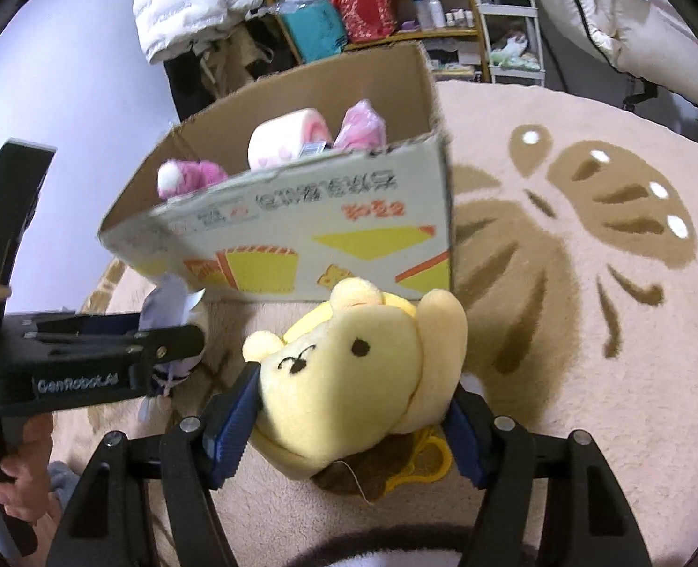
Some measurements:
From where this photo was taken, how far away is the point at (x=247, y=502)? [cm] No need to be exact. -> I'd say 13 centimeters.
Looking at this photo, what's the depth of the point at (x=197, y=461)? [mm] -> Maybe 59 millimeters.
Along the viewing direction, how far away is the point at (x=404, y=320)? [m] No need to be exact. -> The point at (x=404, y=320) sits about 0.10 meters away.
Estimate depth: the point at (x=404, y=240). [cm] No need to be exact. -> 12 centimeters.
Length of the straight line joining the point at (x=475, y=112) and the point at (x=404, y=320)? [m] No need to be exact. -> About 0.31 meters.
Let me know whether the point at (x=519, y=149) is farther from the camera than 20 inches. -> no
